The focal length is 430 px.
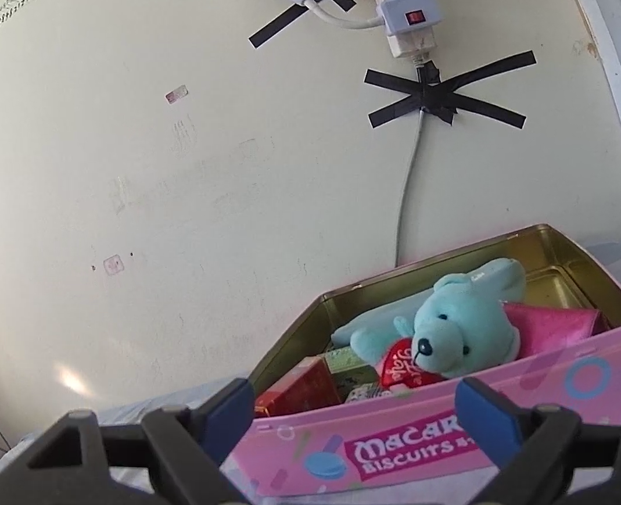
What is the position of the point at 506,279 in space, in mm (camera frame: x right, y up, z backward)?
(172, -22, -357)

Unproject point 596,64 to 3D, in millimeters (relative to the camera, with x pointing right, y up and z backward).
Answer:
(351, 250, -428)

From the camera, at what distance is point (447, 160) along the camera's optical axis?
0.502 metres

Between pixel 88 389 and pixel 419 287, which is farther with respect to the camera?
pixel 88 389

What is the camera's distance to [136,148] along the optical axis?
0.545 meters

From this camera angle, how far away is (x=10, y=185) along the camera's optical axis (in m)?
0.584

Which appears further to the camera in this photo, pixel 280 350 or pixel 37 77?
pixel 37 77

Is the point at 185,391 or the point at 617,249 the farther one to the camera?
the point at 185,391

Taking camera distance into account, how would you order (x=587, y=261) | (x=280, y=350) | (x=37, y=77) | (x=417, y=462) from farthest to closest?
(x=37, y=77)
(x=280, y=350)
(x=587, y=261)
(x=417, y=462)

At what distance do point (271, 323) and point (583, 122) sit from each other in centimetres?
48.8

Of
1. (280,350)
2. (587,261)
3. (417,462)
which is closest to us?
(417,462)

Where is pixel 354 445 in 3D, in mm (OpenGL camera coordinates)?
(25, -116, -244)

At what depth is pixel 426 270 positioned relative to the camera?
0.497 m

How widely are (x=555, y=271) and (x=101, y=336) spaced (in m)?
0.638

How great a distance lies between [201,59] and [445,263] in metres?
0.397

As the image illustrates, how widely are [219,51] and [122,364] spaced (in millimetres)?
471

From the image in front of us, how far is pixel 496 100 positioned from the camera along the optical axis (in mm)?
475

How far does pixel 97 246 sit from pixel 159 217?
113mm

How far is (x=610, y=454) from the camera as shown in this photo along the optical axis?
0.069 meters

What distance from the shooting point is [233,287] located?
0.569 m

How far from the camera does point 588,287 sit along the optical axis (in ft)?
1.042

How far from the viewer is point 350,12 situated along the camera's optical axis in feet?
1.551

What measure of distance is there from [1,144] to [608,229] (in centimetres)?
93.0
